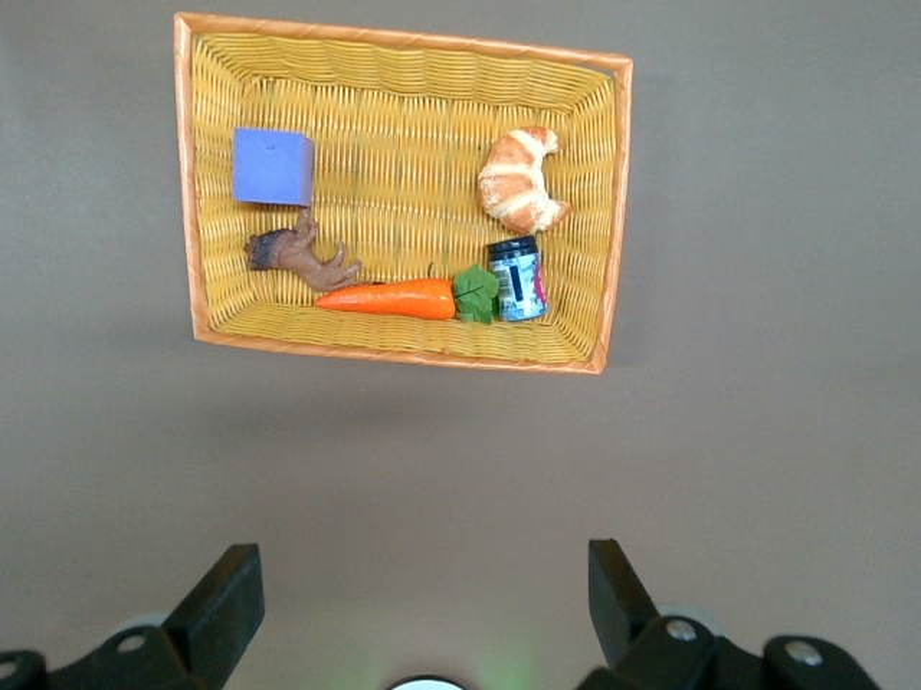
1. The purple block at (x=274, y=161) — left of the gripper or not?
Yes.
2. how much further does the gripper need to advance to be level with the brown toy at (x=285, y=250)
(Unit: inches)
Approx. 15.2 inches.
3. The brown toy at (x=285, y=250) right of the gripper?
No.
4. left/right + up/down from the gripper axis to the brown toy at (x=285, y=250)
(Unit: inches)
Left 6.2 inches; up 4.3 inches.
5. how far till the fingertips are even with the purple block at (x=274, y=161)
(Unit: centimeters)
Approx. 34.8 centimeters.
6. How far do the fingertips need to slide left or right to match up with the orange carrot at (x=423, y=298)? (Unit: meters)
Left 0.024 meters.
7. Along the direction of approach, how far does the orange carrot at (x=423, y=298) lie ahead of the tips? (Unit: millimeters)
Approx. 388 millimeters.
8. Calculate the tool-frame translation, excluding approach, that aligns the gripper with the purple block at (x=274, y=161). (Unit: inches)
Left 6.0 inches; up 7.2 inches.
